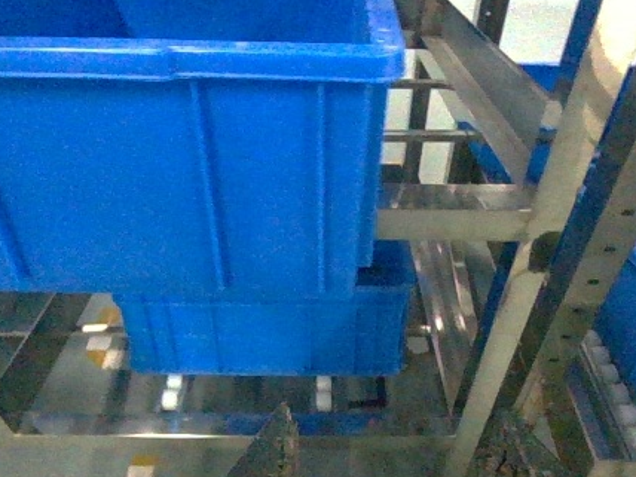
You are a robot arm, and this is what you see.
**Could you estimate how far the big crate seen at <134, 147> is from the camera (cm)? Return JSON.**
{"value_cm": 34.3}

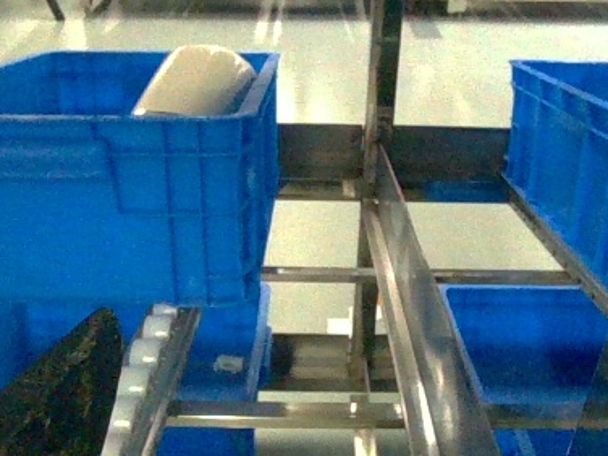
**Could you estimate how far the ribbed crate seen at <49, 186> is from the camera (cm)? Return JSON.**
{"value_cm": 51.4}

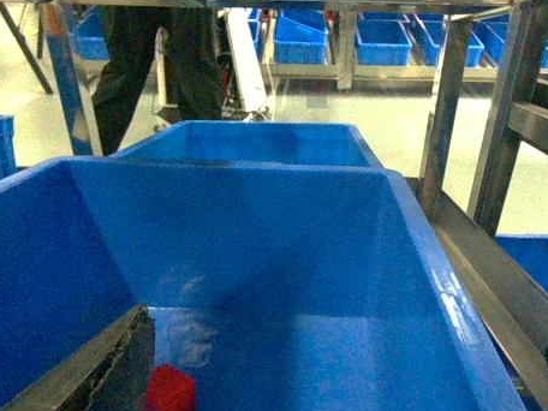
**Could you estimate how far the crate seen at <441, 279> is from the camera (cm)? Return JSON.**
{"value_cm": 26.4}

